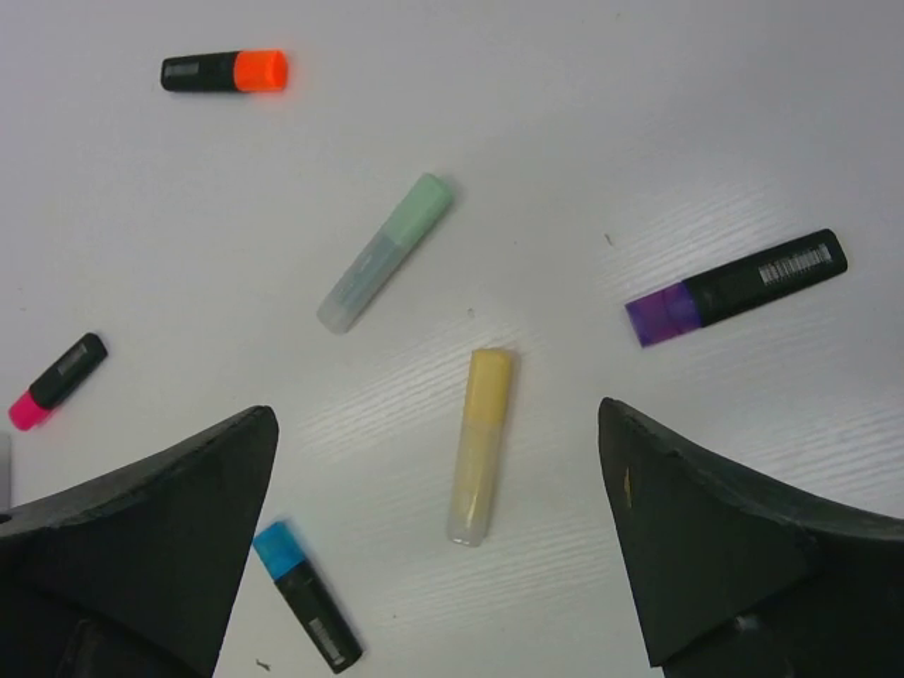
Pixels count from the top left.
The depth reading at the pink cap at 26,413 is seventeen inches.
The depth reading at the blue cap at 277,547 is fifteen inches.
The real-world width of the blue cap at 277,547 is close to one inch.
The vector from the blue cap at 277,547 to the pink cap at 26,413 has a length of ten inches.
